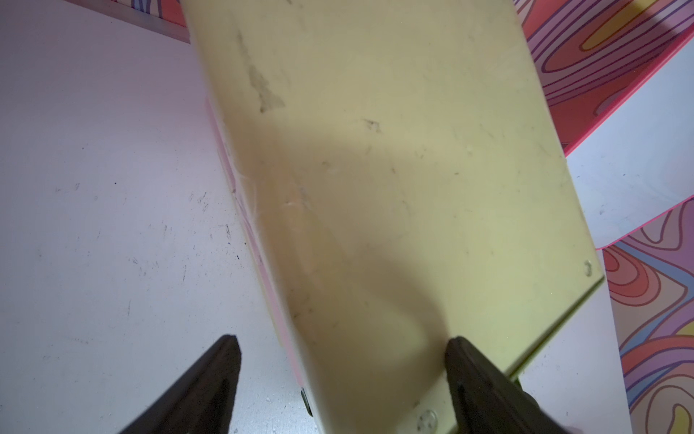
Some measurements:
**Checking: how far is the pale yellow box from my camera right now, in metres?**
0.101

